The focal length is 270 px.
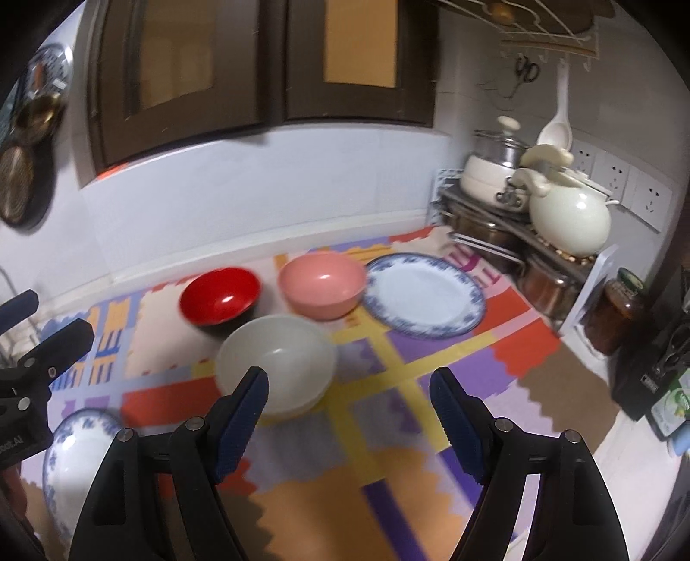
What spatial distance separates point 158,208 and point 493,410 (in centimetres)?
59.4

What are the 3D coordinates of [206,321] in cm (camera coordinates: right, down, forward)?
(-20.5, 3.5, 34.5)

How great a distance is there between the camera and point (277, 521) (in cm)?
17.4

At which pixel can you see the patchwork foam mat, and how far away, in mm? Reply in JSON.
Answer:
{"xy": [436, 345], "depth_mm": 352}

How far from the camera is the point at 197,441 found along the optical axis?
6.3 centimetres

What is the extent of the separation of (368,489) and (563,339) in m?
0.400

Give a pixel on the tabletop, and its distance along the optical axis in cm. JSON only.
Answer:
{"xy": [328, 509], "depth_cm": 18.9}

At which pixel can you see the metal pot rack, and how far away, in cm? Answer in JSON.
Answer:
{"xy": [512, 228], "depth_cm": 39.2}

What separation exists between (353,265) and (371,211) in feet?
0.636

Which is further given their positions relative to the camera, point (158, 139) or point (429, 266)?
point (429, 266)

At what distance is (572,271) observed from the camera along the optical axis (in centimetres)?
30.0

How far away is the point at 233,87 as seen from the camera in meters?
0.276

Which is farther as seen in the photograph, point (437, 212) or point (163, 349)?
point (437, 212)

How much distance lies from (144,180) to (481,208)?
0.610 metres

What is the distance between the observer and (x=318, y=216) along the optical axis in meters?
0.510

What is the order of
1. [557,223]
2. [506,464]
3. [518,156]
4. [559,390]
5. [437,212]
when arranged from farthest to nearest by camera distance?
[437,212] → [518,156] → [557,223] → [559,390] → [506,464]

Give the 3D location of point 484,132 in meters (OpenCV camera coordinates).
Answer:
(0.265, -0.323, 0.400)

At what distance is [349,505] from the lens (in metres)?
0.193

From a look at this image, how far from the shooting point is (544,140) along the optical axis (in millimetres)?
324

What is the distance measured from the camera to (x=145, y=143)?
30.1cm
